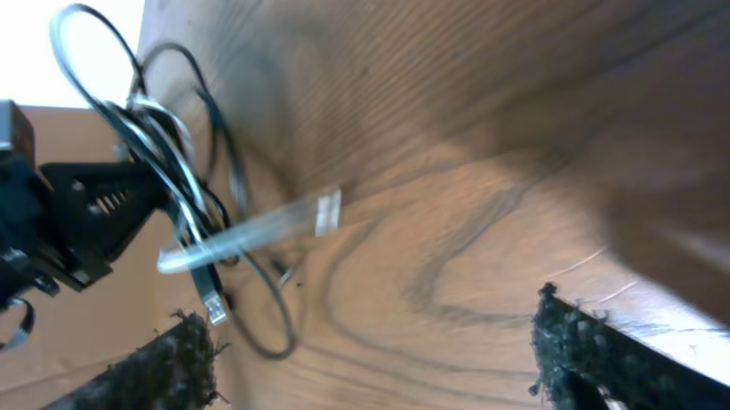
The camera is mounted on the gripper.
distance from camera to point column 264, row 391: 0.36 m
which farther point column 554, row 163 vs point column 94, row 66: Point column 94, row 66
more distant: point column 293, row 275 or point column 715, row 275: Point column 293, row 275
point column 554, row 163 / point column 715, row 275 distance: 0.05 m
